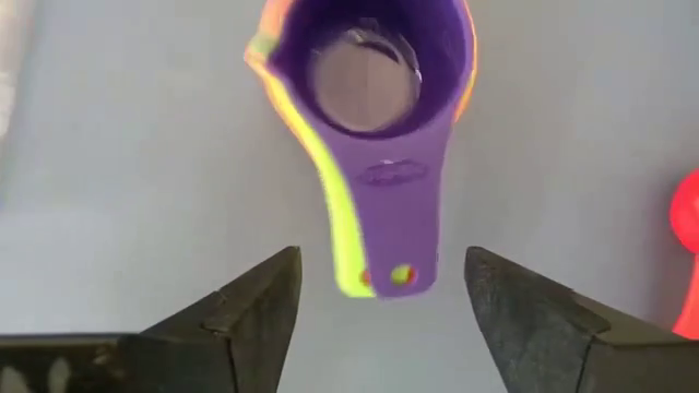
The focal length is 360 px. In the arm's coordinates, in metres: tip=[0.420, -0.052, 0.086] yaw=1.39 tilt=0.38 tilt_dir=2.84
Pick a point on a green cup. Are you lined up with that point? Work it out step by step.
Green cup: at (346, 235)
Where the gripper would land: (373, 250)
Gap right in the picture ≈ -0.011 m
Gap up in the picture ≈ 0.006 m
Picture right, in the arm's axes = (cos(yaw), sin(yaw)) = (cos(1.39), sin(1.39)) = (0.180, 0.984)
Picture up, in the arm's axes = (-sin(yaw), cos(yaw)) = (-0.984, 0.180)
Move = gap right × picture right + gap up × picture up = -0.011 × (0.180, 0.984) + 0.006 × (-0.984, 0.180) = (-0.008, -0.010) m
Goal = tip + move = (0.420, -0.052) + (-0.008, -0.010) = (0.412, -0.062) m
Length of the move = √((-0.008)² + (-0.010)²) = 0.013 m
Lined up (within 0.02 m)? 0.013 < 0.02, so yes
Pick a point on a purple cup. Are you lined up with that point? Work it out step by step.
Purple cup: at (366, 75)
Where the gripper would land: (373, 250)
Gap right in the picture ≈ 0.002 m
Gap up in the picture ≈ 0.091 m
Picture right, in the arm's axes = (cos(yaw), sin(yaw)) = (cos(1.39), sin(1.39)) = (0.180, 0.984)
Picture up, in the arm's axes = (-sin(yaw), cos(yaw)) = (-0.984, 0.180)
Move = gap right × picture right + gap up × picture up = 0.002 × (0.180, 0.984) + 0.091 × (-0.984, 0.180) = (-0.089, 0.018) m
Goal = tip + move = (0.420, -0.052) + (-0.089, 0.018) = (0.331, -0.034) m
Length of the move = √((-0.089)² + 0.018²) = 0.091 m
Lined up (within 0.02 m)? 0.091 ≥ 0.02, so no
